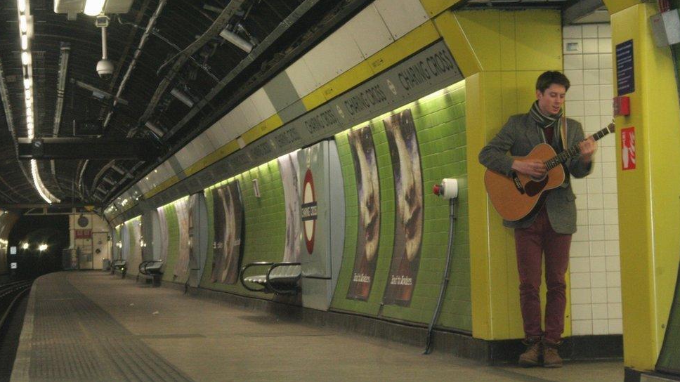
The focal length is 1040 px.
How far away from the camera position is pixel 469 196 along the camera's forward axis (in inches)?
331

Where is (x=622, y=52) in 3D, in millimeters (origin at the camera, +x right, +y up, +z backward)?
(1623, 796, -5944)

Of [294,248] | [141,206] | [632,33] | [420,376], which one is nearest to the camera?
[632,33]

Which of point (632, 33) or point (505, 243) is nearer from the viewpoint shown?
point (632, 33)

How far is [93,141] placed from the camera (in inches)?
1050

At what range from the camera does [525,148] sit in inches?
307

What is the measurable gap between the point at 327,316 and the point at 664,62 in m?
7.36

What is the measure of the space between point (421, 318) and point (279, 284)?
171 inches

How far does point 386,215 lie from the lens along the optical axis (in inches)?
439

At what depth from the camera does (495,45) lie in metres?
8.09

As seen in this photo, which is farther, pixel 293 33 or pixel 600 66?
pixel 293 33

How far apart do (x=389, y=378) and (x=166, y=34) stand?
1147 cm

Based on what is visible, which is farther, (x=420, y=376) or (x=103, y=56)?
(x=103, y=56)

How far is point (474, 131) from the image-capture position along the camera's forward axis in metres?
8.23

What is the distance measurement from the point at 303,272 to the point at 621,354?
19.5 ft

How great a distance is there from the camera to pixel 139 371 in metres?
8.07

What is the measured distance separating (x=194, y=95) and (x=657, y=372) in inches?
635

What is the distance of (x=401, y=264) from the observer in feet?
34.6

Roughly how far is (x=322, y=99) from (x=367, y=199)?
4.25 feet

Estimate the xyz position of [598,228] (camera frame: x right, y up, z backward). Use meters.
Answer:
(2.08, -0.30, -8.31)

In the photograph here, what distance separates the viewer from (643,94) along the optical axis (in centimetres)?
578

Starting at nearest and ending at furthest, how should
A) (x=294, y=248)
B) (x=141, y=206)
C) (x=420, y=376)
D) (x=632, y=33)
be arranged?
(x=632, y=33) < (x=420, y=376) < (x=294, y=248) < (x=141, y=206)

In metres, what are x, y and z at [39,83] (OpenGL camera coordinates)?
(-7.15, 2.57, -24.65)
